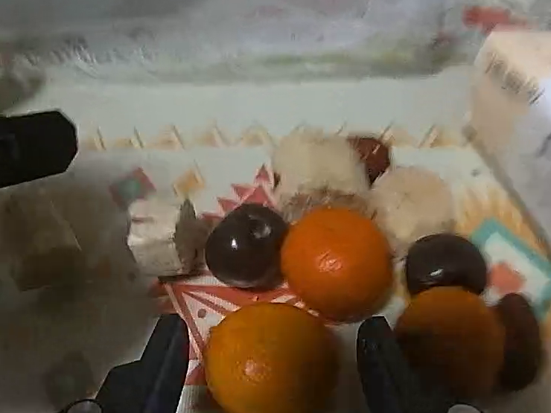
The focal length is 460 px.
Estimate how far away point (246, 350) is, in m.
0.11
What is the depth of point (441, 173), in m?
0.19
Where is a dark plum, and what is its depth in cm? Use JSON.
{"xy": [246, 245], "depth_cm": 14.6}
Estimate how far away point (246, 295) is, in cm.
15.6
